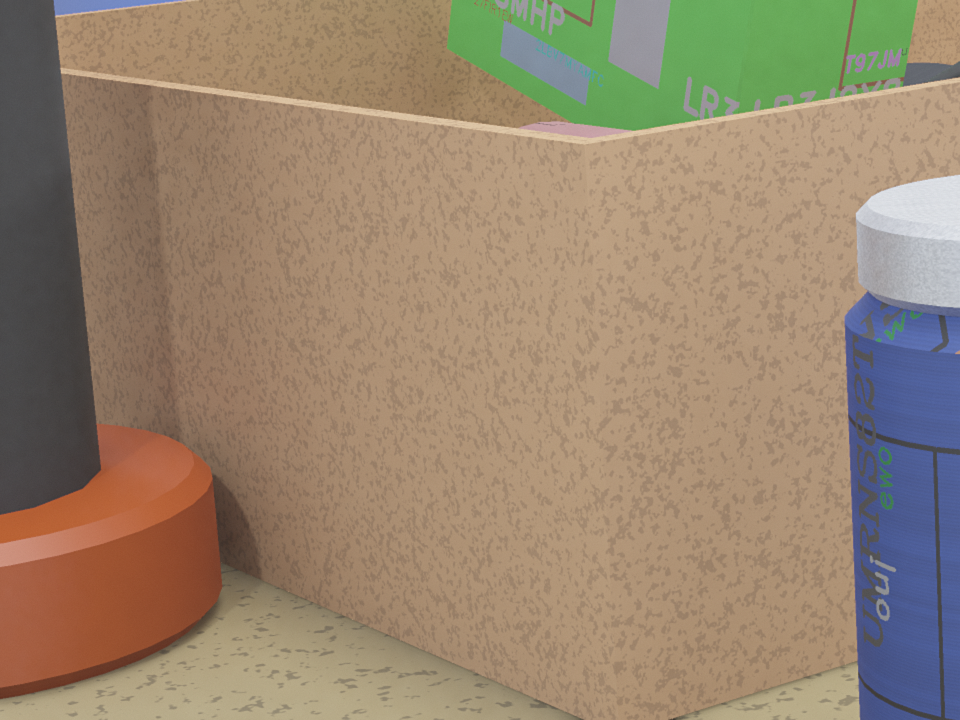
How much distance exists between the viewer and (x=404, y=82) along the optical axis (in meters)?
0.957

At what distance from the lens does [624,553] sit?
53.8 cm

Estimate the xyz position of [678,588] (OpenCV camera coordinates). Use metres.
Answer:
(0.040, 0.046, 0.547)

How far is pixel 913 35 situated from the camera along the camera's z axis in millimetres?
1089

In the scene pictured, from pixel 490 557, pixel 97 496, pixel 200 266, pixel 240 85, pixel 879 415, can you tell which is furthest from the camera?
pixel 240 85

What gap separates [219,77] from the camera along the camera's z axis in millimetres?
916

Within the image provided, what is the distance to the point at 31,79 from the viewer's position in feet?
1.980

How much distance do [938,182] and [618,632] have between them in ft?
0.392

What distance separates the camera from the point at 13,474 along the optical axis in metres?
0.609

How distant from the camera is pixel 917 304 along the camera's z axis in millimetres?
440

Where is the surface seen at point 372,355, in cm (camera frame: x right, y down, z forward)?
(-2.4, -0.1, 59.9)

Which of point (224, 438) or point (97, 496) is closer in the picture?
point (97, 496)

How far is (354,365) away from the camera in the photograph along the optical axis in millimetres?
607

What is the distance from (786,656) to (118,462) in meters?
0.176

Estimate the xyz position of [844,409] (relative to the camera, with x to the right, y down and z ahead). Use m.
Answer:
(0.076, 0.010, 0.565)

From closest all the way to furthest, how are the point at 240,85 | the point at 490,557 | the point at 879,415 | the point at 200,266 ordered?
1. the point at 879,415
2. the point at 490,557
3. the point at 200,266
4. the point at 240,85

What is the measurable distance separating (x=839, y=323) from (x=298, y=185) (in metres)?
0.131

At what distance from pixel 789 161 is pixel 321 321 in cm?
12.5

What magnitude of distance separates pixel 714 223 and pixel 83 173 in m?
0.228

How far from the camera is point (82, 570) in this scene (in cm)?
59.3

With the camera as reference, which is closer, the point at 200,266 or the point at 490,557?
the point at 490,557

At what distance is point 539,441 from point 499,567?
0.117ft
